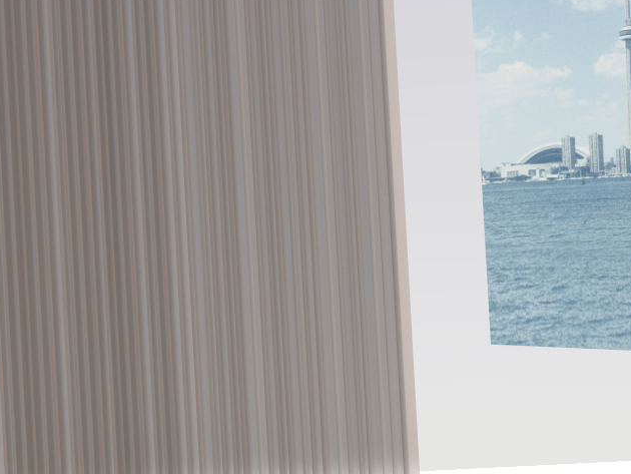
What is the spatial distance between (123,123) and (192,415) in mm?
788

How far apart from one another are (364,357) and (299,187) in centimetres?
47

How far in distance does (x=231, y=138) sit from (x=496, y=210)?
31.3 meters

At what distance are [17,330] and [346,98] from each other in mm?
1060

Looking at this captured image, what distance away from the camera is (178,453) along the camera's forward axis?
237 cm

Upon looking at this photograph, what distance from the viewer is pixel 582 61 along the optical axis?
30728 millimetres

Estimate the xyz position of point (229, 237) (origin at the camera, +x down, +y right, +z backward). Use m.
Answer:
(0.00, -0.22, -2.35)

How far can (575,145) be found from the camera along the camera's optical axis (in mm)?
31099

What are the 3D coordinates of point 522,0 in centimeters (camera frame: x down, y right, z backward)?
(-860, 753, -3172)

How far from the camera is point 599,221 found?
101 feet

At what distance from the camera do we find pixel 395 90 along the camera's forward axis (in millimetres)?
2324

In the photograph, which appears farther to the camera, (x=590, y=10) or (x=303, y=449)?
(x=590, y=10)

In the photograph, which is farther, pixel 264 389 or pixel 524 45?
pixel 524 45

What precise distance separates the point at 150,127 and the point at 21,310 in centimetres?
59

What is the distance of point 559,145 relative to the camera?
31.4 metres

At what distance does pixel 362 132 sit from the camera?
233 cm

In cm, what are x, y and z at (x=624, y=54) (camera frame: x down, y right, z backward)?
(-626, 1062, -2994)

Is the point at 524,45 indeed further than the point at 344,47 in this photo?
Yes

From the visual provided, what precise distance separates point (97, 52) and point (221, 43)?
0.33 metres

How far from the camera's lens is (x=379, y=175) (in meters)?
2.30

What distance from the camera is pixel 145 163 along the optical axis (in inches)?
92.1
